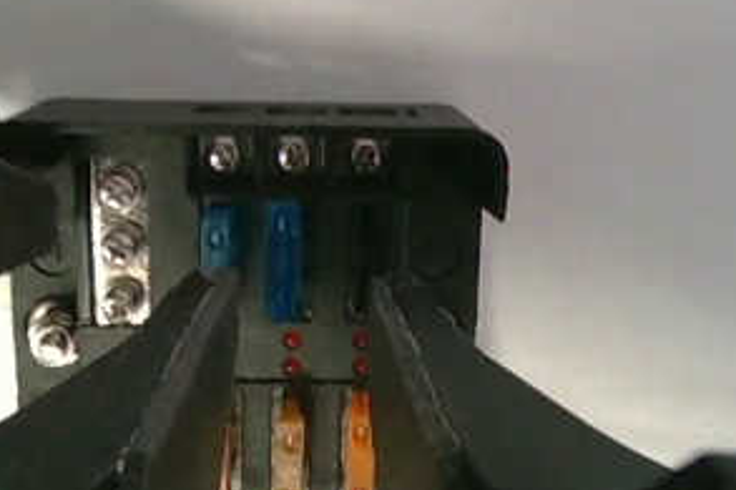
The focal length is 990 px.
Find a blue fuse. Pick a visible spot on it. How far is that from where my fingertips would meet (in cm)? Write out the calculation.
Where the fingertips would meet: pixel (281, 292), depth ≈ 14.9 cm
Blue fuse: pixel (287, 222), depth ≈ 16.6 cm
Ahead = object depth − fingertip depth = 16.6 − 14.9 = 1.7 cm
Right of the fingertips ≈ 0.0 cm
Down from the fingertips ≈ -1.0 cm
Distance = √(ahead² + right² + down²) = √(1.7² + 0.0² + (-1.0)²) = 2.0 cm
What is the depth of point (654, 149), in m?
0.193
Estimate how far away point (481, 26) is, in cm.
18.7
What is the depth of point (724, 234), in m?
0.196
